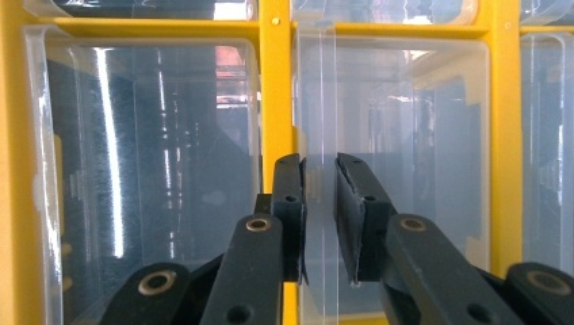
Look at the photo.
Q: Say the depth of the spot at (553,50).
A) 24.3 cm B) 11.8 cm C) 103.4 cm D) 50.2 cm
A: B
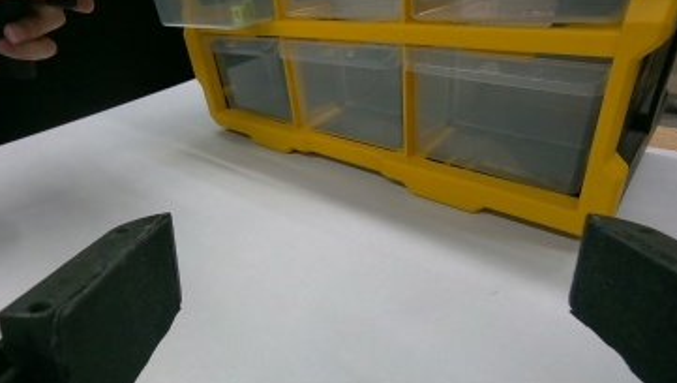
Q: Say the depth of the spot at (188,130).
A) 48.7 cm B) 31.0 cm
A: A
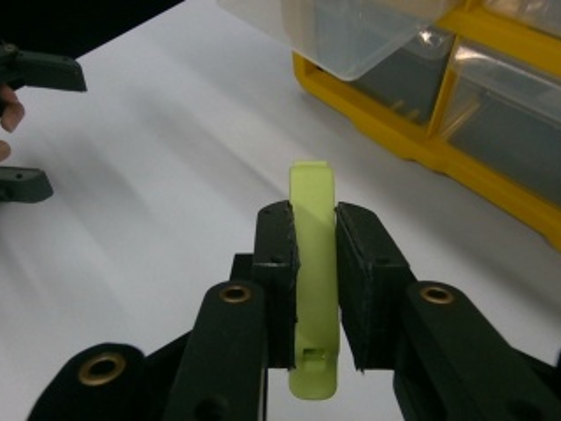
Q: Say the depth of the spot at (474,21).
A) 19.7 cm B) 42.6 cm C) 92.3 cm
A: A
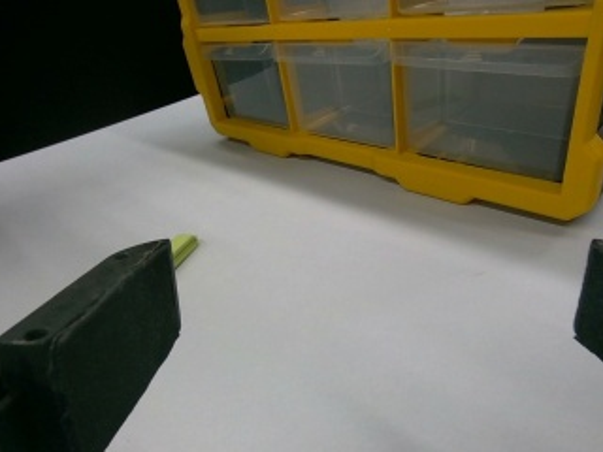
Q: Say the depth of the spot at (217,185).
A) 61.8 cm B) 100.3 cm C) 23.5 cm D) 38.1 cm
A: D
